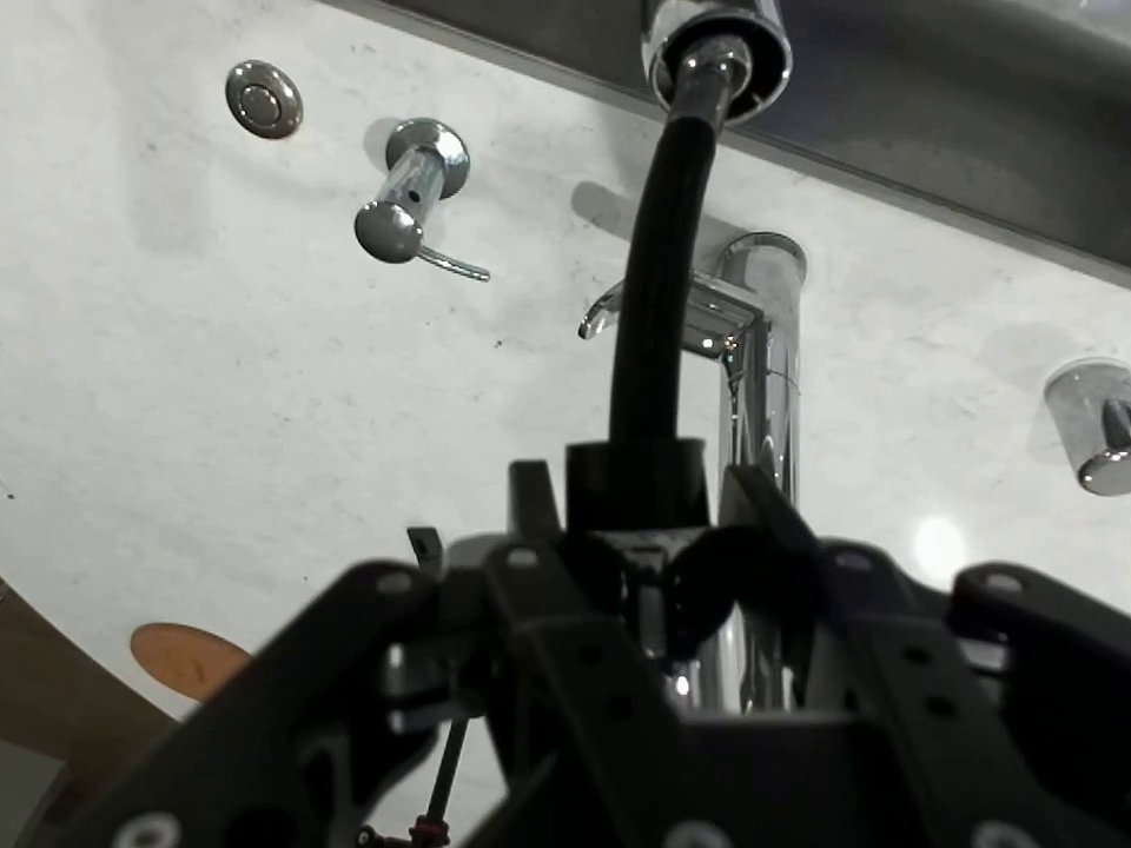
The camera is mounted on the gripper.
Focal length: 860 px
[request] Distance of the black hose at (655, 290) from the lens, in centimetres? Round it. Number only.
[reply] 18
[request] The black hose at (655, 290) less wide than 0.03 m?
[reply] Yes.
